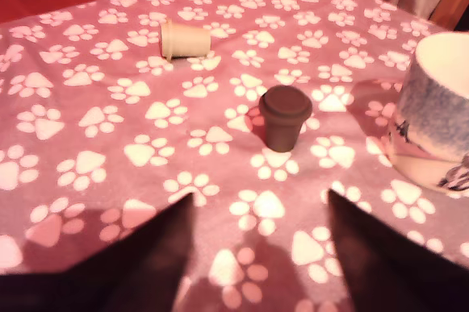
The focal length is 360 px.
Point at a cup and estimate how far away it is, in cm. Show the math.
Pixel: (444, 146)
Edge pixels: (443, 32), (443, 190)
Size in pixels = 190 - 32 = 158 px
True size ~ 10.5 cm
Distance from the camera = focal length * true size / size in pixels = 360 * 10.5 / 158 = 23.9 cm
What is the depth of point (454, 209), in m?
0.23
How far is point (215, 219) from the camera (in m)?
0.22
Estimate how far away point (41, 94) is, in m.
0.28
